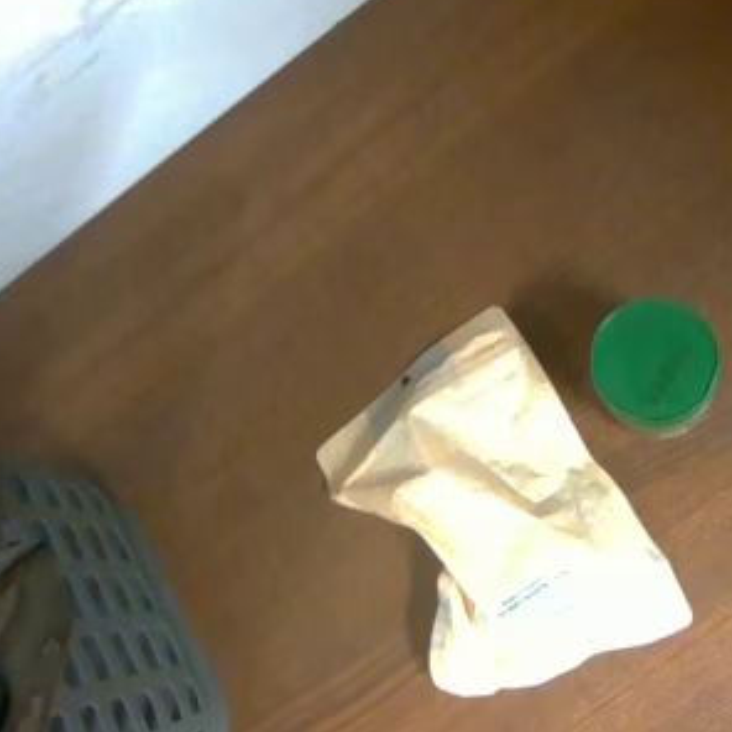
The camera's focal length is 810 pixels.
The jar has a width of 7 centimetres.
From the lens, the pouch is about 45 centimetres away.
